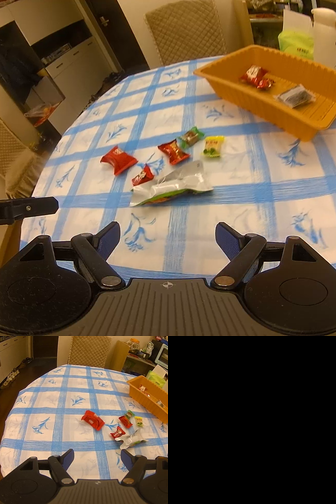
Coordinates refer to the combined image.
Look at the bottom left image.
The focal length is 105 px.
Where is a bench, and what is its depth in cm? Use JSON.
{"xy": [30, 415], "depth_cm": 28.2}
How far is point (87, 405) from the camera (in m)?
0.355
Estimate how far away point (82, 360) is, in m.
1.010
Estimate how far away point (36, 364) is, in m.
1.996
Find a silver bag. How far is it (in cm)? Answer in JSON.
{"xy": [128, 439], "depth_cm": 27.9}
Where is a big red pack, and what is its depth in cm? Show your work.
Location: (92, 420)
Endpoints: (84, 414), (102, 426)
Size in pixels = √((102 - 84)² + (426 - 414)²) = 22 px
Actual size ≈ 6.4 cm
Distance = focal length × actual size / size in pixels = 105 × 6.4 / 22 = 30.5 cm
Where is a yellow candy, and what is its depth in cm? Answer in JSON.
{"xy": [139, 421], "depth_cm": 34.9}
